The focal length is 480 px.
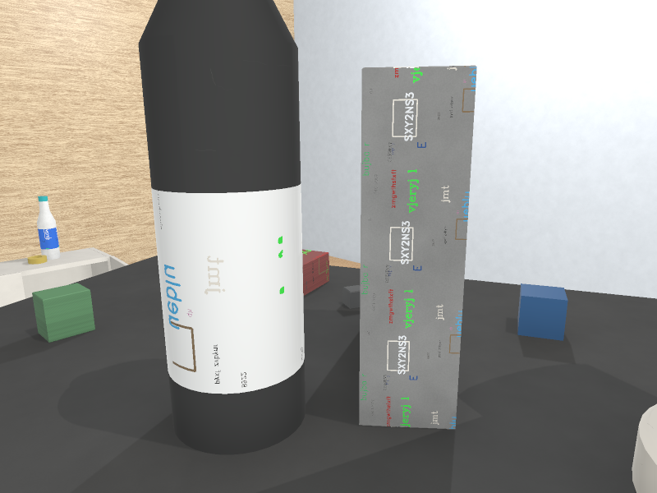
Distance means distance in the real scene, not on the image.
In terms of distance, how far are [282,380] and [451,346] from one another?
10.4 cm

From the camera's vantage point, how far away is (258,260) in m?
0.264

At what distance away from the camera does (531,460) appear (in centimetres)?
27.8

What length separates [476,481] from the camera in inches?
10.29

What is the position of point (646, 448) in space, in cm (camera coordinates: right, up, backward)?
(15.8, -10.0, -23.9)

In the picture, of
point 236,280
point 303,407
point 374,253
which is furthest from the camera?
point 303,407

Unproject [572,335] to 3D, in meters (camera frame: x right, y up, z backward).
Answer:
(0.227, -0.083, -0.448)

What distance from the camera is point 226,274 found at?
0.260 metres

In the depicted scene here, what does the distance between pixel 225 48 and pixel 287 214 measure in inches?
3.59

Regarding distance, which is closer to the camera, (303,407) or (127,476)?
(127,476)

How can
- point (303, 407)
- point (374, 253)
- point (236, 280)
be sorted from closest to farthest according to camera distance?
point (236, 280)
point (374, 253)
point (303, 407)

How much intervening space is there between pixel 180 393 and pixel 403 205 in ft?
0.568

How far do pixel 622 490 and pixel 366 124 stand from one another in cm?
23.9

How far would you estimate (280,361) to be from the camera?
0.937 feet

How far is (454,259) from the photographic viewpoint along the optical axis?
0.924 ft

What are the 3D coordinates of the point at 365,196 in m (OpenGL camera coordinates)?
(0.022, 0.029, -0.278)

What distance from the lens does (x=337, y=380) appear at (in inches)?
14.58

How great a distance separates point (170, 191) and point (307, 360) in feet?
0.668

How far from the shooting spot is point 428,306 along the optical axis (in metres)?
0.290

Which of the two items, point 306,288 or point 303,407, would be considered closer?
point 303,407

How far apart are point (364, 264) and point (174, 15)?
0.166 m

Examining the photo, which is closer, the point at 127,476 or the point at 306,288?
the point at 127,476

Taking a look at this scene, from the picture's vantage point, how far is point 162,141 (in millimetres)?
252
